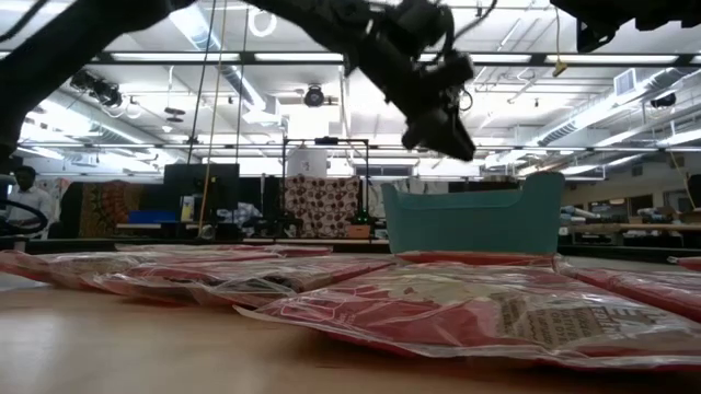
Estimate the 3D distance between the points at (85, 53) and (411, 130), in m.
0.393
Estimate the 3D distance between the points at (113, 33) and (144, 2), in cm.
5.3
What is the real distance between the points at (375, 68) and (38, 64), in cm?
37.8
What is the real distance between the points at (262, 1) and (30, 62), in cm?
26.6
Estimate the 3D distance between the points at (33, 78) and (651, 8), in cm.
60.1
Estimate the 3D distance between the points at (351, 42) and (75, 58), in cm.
33.0
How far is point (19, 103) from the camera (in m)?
0.395
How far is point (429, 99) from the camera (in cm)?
46.5
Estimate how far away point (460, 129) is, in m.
0.514
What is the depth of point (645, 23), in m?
0.341
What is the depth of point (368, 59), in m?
0.464
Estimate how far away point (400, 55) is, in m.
0.464
